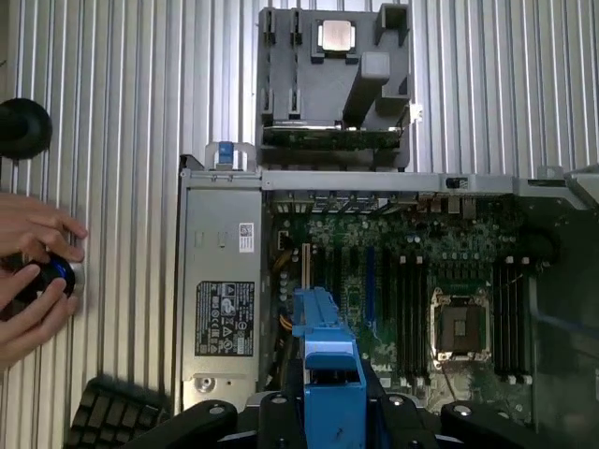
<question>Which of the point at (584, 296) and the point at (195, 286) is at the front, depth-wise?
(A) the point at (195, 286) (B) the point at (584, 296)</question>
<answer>(A) the point at (195, 286)</answer>
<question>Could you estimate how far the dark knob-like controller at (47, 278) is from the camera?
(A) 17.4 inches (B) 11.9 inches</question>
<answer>(A) 17.4 inches</answer>
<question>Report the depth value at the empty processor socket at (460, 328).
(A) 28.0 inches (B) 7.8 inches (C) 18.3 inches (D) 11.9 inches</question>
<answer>(C) 18.3 inches</answer>
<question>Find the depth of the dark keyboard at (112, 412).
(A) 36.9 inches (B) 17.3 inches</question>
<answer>(B) 17.3 inches</answer>
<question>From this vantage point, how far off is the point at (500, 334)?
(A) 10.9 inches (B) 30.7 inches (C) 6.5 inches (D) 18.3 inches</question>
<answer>(D) 18.3 inches</answer>
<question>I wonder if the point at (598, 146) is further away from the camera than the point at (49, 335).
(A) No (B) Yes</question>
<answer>(B) Yes</answer>
